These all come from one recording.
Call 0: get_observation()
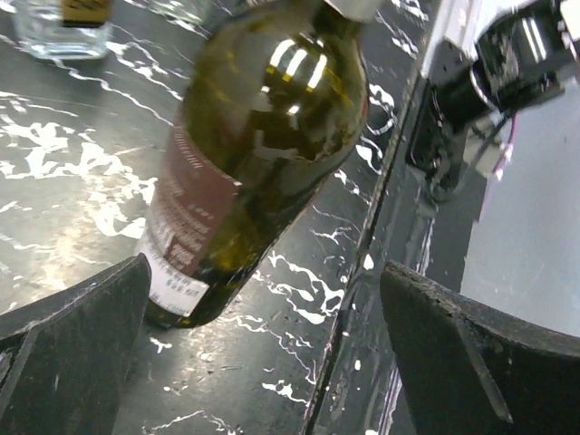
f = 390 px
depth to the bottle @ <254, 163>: 5.5 in
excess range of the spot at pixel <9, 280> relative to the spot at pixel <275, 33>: 4.8 in
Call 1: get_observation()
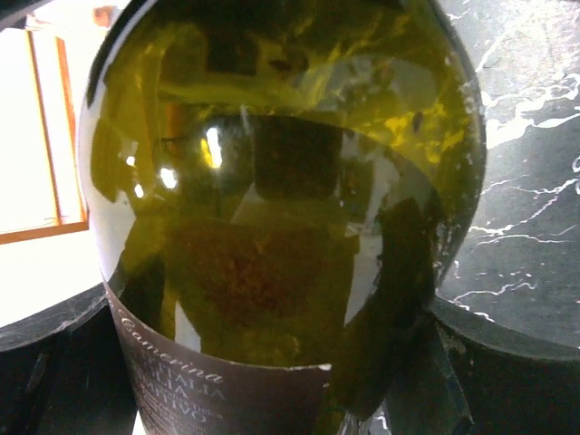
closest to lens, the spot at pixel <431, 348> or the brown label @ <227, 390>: the brown label @ <227, 390>
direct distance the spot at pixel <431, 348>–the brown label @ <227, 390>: 1.9 in
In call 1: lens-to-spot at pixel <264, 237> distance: 2.5 in
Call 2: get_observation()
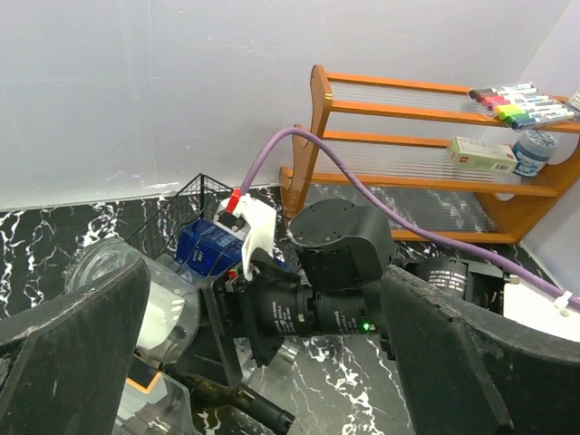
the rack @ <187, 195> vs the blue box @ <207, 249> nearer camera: the blue box
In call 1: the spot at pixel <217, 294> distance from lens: 2.6 in
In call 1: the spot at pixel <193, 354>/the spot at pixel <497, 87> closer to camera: the spot at pixel <193, 354>
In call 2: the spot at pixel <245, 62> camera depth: 26.4 in
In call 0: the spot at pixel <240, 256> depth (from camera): 7.3 in
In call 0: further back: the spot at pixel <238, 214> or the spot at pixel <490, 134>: the spot at pixel <490, 134>
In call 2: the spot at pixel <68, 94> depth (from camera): 23.8 in
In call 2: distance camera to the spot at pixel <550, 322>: 10.6 in
